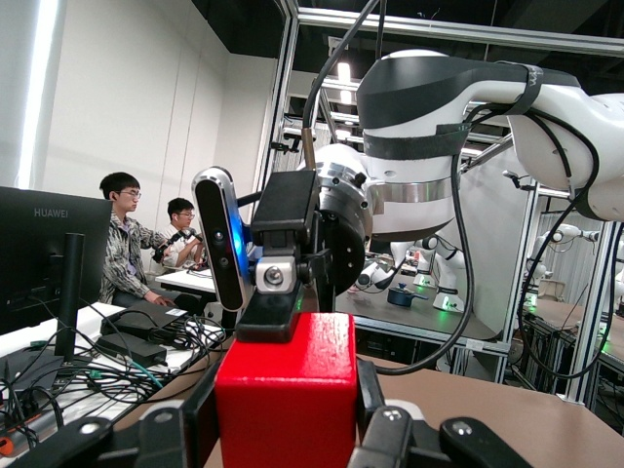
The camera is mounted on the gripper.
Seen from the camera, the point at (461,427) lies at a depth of 11 centimeters.
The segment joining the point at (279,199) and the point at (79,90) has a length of 313 centimeters.
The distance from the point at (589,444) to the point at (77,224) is 145 centimeters.
